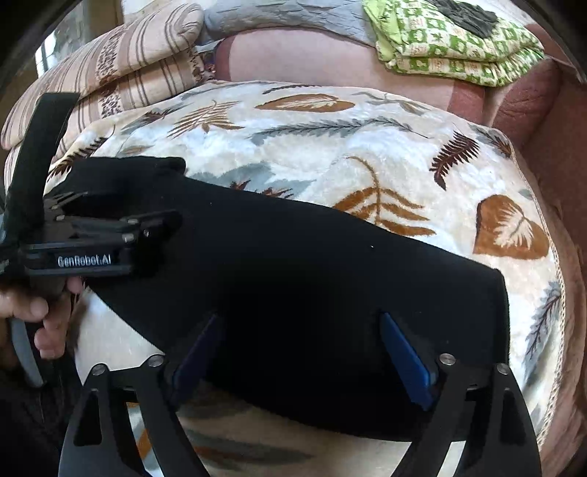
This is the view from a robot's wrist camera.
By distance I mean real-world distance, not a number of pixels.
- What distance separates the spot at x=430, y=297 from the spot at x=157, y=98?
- 0.673 m
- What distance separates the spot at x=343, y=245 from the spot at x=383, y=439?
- 0.114 m
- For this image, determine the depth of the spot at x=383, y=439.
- 0.079 m
